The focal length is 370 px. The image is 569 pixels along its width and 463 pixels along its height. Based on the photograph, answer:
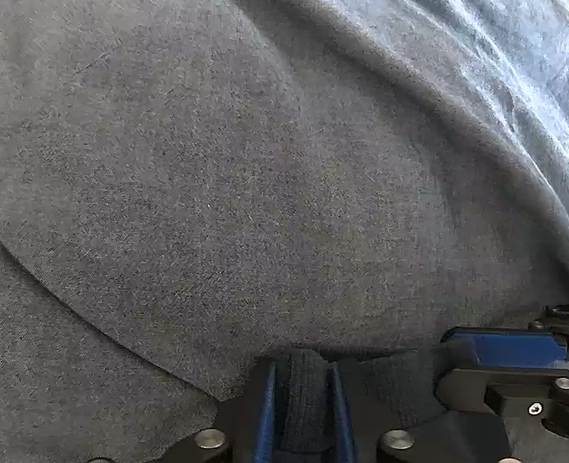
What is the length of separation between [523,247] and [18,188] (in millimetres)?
198

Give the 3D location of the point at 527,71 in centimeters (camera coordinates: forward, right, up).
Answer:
(18.1, 14.7, 10.5)

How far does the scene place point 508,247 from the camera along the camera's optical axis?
5.78 inches

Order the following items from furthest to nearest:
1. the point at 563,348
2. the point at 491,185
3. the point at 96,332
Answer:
1. the point at 491,185
2. the point at 563,348
3. the point at 96,332

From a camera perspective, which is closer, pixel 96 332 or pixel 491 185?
pixel 96 332

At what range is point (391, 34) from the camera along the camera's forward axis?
0.491 ft

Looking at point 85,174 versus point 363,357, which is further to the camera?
point 363,357

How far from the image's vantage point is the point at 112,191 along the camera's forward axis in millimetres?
93

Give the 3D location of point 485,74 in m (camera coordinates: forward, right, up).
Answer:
(0.162, 0.102, 0.086)

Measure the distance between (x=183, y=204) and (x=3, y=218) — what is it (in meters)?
0.051

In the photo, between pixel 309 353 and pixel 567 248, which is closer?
pixel 309 353

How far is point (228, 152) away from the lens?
11.0 centimetres

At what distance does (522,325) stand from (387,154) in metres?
0.099

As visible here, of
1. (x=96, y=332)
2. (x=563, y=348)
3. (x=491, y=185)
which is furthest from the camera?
(x=491, y=185)

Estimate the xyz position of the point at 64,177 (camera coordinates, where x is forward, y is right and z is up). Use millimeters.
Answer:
(87, -59, 16)

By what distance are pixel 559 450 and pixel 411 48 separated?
0.723 feet

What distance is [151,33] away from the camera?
4.32 inches

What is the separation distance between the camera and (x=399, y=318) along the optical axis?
0.390 feet

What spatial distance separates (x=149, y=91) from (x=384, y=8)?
0.124 meters

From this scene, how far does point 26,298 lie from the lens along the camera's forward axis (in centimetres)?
7.8

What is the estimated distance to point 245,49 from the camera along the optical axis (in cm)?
12.2

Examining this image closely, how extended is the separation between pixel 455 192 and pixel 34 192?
0.486 ft

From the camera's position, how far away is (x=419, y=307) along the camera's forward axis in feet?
0.400
